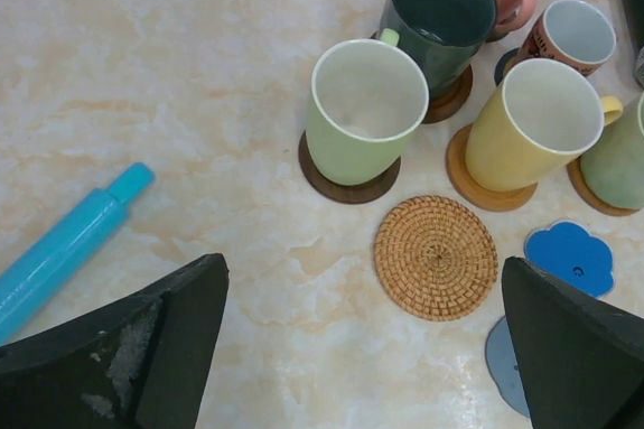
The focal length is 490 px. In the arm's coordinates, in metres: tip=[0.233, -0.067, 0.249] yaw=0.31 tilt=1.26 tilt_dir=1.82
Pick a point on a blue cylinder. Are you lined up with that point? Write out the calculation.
Blue cylinder: pixel (35, 274)
Going straight down, the gripper lands at: (302, 348)
Gap right in the image ≈ -0.184 m
Gap up in the image ≈ 0.040 m
Image right, in the arm's axes = (cos(yaw), sin(yaw)) = (cos(0.31), sin(0.31)) = (0.952, 0.305)
Image up, in the arm's axes = (-sin(yaw), cos(yaw)) = (-0.305, 0.952)
Move = gap right × image right + gap up × image up = -0.184 × (0.952, 0.305) + 0.040 × (-0.305, 0.952) = (-0.187, -0.018) m
Goal = tip + move = (0.233, -0.067) + (-0.187, -0.018) = (0.046, -0.085) m
Length of the move = √((-0.187)² + (-0.018)²) = 0.188 m
Lined up (within 0.02 m)? 0.188 ≥ 0.02, so no
